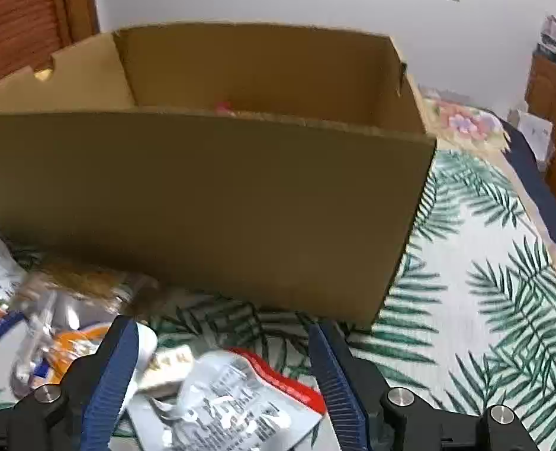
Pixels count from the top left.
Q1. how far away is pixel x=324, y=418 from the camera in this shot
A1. Estimated at 16.7 centimetres.

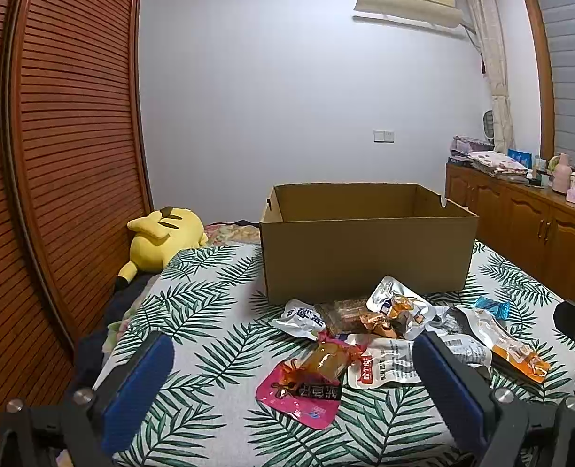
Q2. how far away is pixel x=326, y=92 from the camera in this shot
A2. Estimated at 196.2 centimetres.

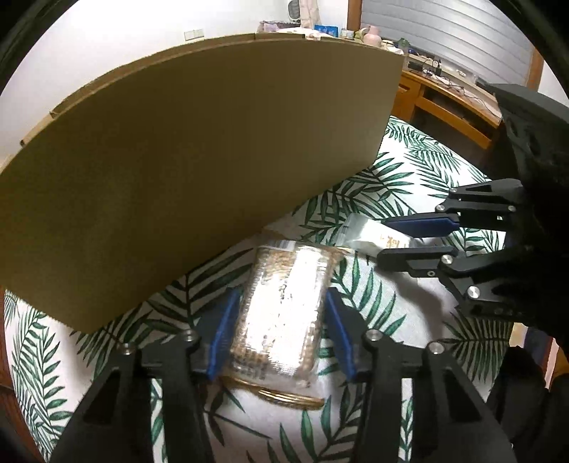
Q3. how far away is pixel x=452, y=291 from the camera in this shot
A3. Estimated at 9.3 centimetres.

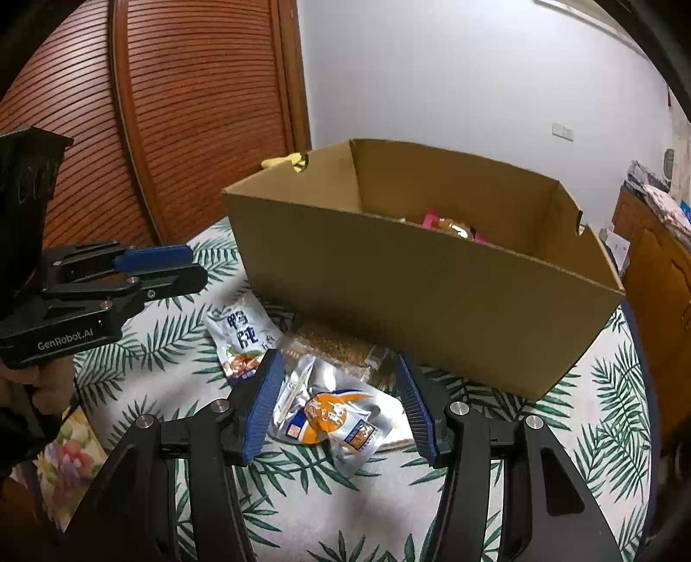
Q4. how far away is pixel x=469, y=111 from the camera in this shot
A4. Estimated at 134.8 centimetres.

